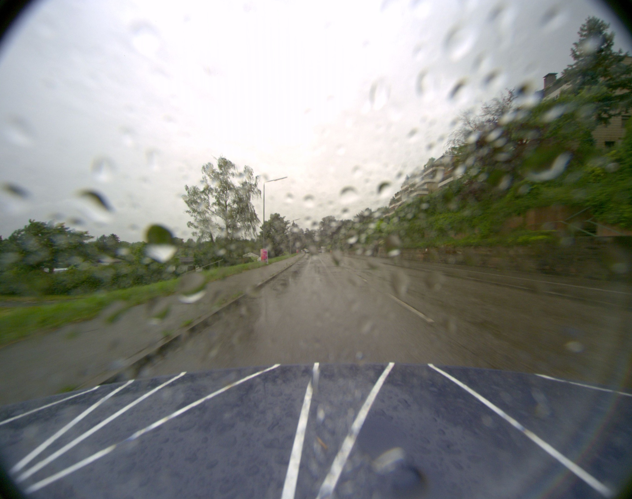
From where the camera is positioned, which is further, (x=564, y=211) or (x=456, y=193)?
(x=456, y=193)

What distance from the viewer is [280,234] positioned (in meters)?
60.3

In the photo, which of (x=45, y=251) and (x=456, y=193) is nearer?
(x=456, y=193)

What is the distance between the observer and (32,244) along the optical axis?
20043mm

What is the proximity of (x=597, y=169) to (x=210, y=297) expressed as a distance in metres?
23.3

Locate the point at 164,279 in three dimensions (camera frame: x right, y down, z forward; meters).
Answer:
(-12.78, 2.31, 18.55)

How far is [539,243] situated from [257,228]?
29019 mm

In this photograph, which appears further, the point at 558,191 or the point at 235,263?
the point at 235,263

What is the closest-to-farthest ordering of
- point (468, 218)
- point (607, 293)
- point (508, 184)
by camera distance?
1. point (607, 293)
2. point (508, 184)
3. point (468, 218)

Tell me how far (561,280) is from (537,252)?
1641 millimetres

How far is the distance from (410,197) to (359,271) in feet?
129

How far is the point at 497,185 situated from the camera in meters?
13.9

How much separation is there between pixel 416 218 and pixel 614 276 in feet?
56.0

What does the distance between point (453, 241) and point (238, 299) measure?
1534 cm

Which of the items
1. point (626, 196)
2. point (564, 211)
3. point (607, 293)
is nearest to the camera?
point (607, 293)

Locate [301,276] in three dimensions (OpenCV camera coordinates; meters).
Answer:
(-0.95, 1.55, 13.91)

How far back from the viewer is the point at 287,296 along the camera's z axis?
319 inches

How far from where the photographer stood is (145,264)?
63.1ft

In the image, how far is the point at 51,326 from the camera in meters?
4.37

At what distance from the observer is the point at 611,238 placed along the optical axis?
9.08 meters

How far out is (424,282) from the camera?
10.3 m

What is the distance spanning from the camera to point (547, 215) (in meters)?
10.9

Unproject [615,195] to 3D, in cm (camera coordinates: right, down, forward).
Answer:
(1165, -220, 866)
